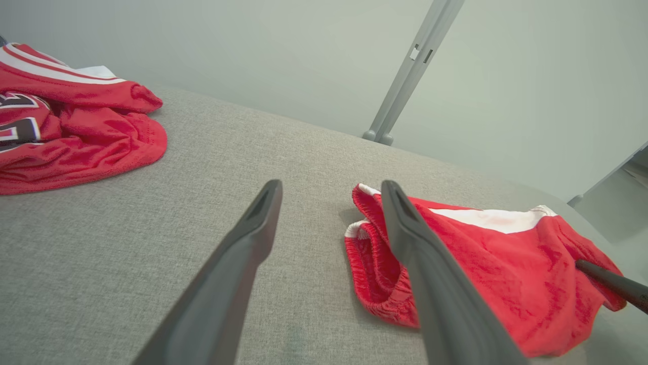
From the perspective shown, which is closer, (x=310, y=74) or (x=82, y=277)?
(x=82, y=277)

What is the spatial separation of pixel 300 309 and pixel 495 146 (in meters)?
0.867

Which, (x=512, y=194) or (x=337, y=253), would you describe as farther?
(x=512, y=194)

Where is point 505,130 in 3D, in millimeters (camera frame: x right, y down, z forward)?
(569, -142, 751)

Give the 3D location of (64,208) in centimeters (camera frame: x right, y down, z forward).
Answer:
(-18.9, 2.4, 17.2)

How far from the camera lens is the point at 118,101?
238mm

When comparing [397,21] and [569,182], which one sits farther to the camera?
[569,182]

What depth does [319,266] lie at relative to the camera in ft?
0.665

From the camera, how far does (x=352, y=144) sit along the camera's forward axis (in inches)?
15.25

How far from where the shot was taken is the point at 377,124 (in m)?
0.718

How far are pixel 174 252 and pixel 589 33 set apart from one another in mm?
967

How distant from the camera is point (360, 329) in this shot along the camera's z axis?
0.585ft

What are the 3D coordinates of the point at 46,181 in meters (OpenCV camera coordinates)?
(-0.206, 0.004, 0.174)

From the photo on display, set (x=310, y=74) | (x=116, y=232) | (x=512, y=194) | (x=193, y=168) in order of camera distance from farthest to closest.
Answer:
(x=310, y=74), (x=512, y=194), (x=193, y=168), (x=116, y=232)

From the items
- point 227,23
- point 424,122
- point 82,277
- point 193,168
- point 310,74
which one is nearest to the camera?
point 82,277

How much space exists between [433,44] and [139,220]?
2.204 ft

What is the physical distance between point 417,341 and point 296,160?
0.210m

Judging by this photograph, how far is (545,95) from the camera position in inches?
26.69

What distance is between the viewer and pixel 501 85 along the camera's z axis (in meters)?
0.658

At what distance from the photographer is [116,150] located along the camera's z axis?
0.213 meters

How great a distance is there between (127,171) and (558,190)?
1334 mm

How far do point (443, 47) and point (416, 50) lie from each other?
0.066 metres

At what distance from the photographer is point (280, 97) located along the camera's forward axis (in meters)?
0.648
